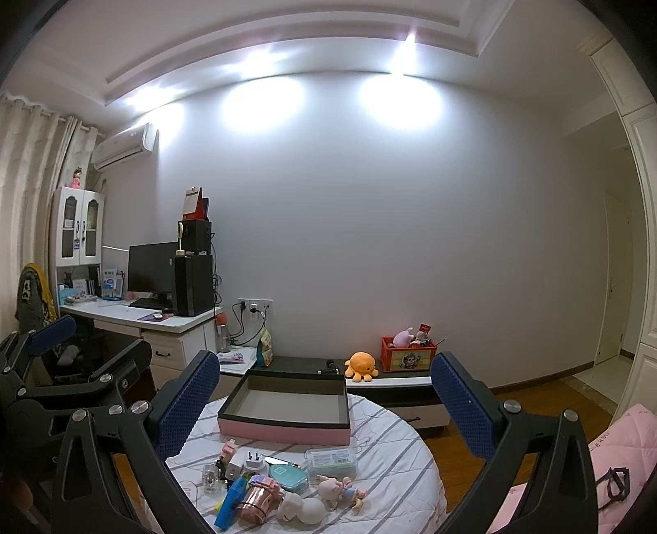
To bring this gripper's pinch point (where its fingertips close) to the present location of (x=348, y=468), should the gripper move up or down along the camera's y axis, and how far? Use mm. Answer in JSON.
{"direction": "down", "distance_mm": 283}

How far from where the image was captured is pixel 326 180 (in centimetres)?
153.8

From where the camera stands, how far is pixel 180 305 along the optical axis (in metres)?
1.323

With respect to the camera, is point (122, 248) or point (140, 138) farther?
point (122, 248)

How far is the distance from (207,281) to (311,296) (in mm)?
674

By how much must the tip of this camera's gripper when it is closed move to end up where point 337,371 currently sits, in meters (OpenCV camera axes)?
(0.080, 0.476, 1.257)

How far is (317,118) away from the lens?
4.936 ft

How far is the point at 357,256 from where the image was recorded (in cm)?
156.5

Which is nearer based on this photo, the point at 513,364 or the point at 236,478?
the point at 236,478

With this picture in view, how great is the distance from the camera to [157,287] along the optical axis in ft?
4.921

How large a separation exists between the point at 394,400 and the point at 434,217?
115.7 centimetres

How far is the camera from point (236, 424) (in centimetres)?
43.6

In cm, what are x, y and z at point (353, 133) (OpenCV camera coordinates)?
(20.4, -99.8, 149.9)

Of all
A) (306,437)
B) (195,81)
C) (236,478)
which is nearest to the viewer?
(236,478)

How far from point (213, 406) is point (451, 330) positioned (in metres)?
1.549

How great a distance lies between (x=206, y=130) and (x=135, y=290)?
1.337m

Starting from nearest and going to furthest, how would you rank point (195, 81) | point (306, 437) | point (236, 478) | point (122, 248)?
point (236, 478)
point (306, 437)
point (195, 81)
point (122, 248)

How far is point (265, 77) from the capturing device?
1497 millimetres

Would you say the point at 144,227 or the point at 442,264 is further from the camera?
the point at 144,227

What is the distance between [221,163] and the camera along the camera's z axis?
5.169 ft

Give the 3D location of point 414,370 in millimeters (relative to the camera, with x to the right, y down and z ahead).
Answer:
(545, 535, 1384)

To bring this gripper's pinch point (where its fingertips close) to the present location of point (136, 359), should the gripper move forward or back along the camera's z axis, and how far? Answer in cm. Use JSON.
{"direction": "back", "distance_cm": 2.0}

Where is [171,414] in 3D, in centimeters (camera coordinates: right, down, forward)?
(-5.2, 4.6, 6.7)

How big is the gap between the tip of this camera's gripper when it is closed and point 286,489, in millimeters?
328

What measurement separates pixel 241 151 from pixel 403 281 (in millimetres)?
1428

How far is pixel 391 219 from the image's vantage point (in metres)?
1.533

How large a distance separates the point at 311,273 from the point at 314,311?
0.802 ft
